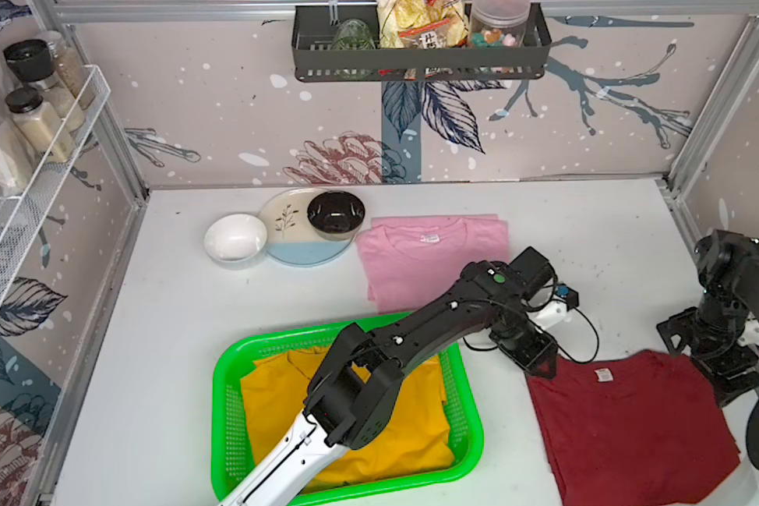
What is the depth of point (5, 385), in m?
0.86
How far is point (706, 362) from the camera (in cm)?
76.9
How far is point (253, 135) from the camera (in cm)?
118.8
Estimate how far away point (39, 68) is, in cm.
79.5
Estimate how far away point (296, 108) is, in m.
1.14
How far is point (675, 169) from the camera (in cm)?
124.9
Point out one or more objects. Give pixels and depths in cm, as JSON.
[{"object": "green jar on shelf", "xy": [354, 32], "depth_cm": 92.0}, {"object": "clear candy container", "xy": [501, 13], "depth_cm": 83.2}, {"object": "black bowl", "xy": [336, 214], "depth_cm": 114.4}]
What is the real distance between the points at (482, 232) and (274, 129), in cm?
48.1
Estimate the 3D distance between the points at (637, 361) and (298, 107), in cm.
78.5
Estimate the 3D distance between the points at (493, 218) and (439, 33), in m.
0.44
